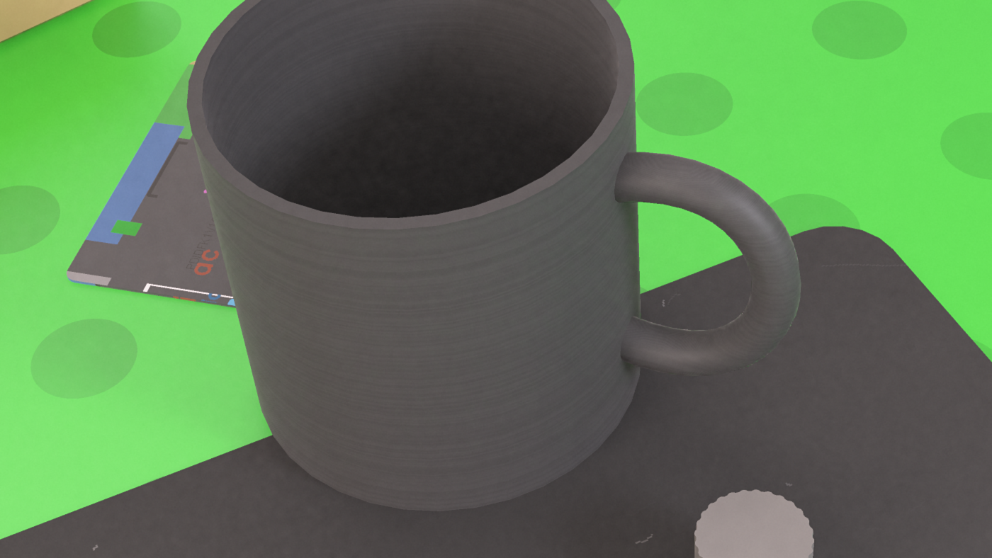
Depth to the mug at (468, 298), please. Measure in m. A rough figure will do.

I'd say 0.36 metres.

How much distance separates the camera from the surface at (292, 197) (m)? A rough figure will do.

It's roughly 0.44 metres from the lens.

the depth at the surface at (393, 303) (m)? A rough figure will do.

Maybe 0.36 metres.

camera-to-surface at (215, 328) minus camera-to-surface at (341, 346) (m)? A rough figure will do.

0.08 metres more distance.

How far apart are the surface at (292, 197) and the mug at (468, 298) in real space, point to point (m)? A rough figure will do.

I'd say 0.09 metres.

the depth at the surface at (256, 105) (m)? A rough figure will do.

About 0.41 metres.

What's the straight distance from the surface at (687, 46) over to the surface at (215, 328) (m)? A rough figure will do.

Around 0.15 metres, point to point.

